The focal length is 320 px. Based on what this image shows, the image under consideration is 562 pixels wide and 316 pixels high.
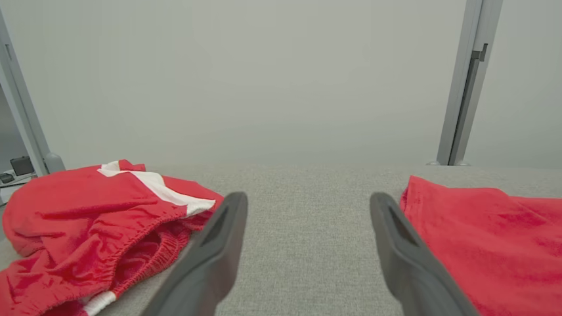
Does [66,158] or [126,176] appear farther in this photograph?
[66,158]

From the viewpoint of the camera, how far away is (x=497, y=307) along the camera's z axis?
198mm

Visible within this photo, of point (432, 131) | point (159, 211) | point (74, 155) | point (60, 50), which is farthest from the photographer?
point (74, 155)

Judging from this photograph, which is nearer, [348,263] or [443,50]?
[348,263]

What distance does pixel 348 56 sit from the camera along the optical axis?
2.215ft

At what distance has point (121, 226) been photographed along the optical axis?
0.954 feet

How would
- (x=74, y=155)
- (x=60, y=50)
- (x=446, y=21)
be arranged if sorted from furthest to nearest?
(x=74, y=155), (x=60, y=50), (x=446, y=21)

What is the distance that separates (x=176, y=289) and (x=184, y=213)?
9.00 inches

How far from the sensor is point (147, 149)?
2.791 ft

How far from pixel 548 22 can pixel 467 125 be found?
0.247 metres

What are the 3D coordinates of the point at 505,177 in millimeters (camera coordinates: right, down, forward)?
(301, 25, 397)

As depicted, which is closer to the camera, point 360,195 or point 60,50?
point 360,195

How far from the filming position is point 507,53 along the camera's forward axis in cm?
61.7

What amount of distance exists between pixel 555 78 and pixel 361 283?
0.690 metres

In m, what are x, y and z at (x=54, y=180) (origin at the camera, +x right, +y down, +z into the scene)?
(-0.261, 0.027, 0.395)

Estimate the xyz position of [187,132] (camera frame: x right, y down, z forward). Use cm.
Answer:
(-22.3, -6.0, 81.1)

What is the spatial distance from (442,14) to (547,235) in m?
0.504

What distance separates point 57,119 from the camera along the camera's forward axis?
0.856 meters

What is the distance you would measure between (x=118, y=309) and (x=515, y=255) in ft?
1.031

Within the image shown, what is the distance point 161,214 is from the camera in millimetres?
297

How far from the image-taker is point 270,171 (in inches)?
17.71

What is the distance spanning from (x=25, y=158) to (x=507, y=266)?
1.573 meters

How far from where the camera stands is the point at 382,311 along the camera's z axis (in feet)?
0.718
